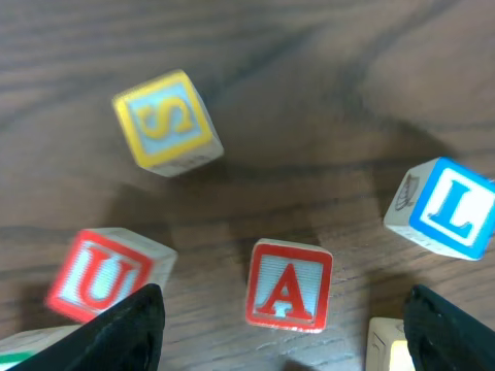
From the camera's viewpoint, on which side of the cube at pixel column 291, row 266 is the block at pixel column 449, row 202 located: right or left? right
Sliding the cube at pixel column 291, row 266 away from the block at pixel column 449, row 202? Push it left or right, as the camera sees it? left
